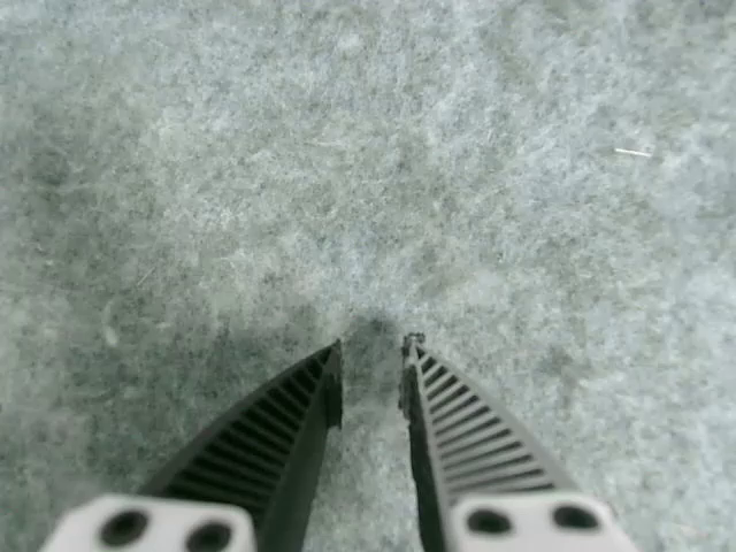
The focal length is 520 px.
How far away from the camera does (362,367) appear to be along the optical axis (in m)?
0.138

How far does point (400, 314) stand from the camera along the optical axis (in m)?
0.138

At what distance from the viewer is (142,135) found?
152 mm

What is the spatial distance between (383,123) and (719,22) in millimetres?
90

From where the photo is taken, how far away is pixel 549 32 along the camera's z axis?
0.138m

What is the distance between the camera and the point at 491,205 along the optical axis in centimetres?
13.7

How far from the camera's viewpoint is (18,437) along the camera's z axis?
14.9 centimetres

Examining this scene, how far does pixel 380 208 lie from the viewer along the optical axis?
141 millimetres

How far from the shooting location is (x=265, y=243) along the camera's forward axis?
0.473 ft

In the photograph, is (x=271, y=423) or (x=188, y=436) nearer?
(x=271, y=423)

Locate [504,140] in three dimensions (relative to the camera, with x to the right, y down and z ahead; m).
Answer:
(0.036, -0.036, 0.137)

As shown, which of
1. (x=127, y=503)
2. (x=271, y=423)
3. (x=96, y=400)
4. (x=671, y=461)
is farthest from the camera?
(x=96, y=400)

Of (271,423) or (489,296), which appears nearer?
(271,423)

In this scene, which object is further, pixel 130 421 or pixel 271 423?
pixel 130 421

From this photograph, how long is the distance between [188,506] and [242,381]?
68 millimetres

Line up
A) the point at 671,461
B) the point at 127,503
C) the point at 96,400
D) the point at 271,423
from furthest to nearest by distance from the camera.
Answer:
1. the point at 96,400
2. the point at 671,461
3. the point at 271,423
4. the point at 127,503

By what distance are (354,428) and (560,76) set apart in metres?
0.107

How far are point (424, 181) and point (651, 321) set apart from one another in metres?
0.067

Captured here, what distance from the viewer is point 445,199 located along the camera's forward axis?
0.454 feet

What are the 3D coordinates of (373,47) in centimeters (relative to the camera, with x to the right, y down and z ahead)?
(0.2, -6.3, 14.5)

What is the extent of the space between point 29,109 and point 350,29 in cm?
10.1

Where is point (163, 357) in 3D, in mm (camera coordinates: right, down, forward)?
(-57, 23, 145)
